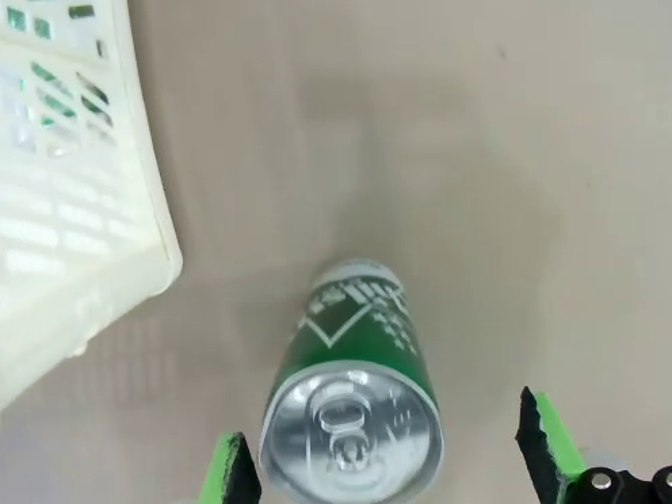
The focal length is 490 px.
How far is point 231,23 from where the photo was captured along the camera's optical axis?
0.232 meters

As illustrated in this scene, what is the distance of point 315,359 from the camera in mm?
128

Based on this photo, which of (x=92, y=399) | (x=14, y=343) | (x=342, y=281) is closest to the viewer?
(x=14, y=343)

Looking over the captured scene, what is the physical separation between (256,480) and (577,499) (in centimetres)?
9.0

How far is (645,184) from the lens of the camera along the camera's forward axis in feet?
0.765

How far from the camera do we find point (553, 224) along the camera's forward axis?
24.1cm

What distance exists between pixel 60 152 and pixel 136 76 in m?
0.084

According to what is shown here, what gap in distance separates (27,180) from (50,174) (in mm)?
16

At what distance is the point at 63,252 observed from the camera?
158 millimetres

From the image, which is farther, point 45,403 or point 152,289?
point 45,403

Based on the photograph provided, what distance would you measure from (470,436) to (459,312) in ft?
0.257

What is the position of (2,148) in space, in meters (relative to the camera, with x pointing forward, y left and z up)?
(0.128, 0.105, 0.034)

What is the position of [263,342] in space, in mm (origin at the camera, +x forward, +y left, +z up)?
(261, 39, -48)

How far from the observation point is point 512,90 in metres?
0.230

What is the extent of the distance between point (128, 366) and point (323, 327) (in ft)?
0.571

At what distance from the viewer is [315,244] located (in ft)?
0.821

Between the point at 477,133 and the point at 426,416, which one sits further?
the point at 477,133

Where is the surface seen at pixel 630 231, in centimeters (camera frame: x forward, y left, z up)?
(23.9, -16.2, 1.4)

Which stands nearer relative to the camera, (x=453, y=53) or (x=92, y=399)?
(x=453, y=53)

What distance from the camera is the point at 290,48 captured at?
0.233 m

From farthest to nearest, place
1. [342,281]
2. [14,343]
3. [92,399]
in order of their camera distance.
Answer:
[92,399] → [342,281] → [14,343]

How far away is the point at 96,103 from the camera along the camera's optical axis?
0.666 ft

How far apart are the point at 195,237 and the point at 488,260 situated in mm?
153
